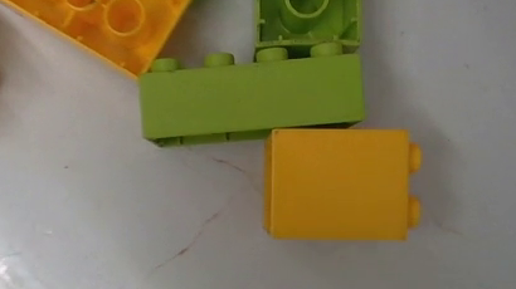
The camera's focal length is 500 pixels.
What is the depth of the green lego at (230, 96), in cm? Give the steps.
Actual span ≈ 6.3 cm
Opposite edges: (141, 105), (361, 83)
Span in the image = √((361 − 141)² + (105 − 83)²) = 221 px
Depth = focal length × actual span ÷ span in the image = 500 × 6.3 ÷ 221 = 14.3 cm
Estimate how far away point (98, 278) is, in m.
0.18
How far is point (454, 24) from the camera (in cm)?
16.7
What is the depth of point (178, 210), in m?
0.17
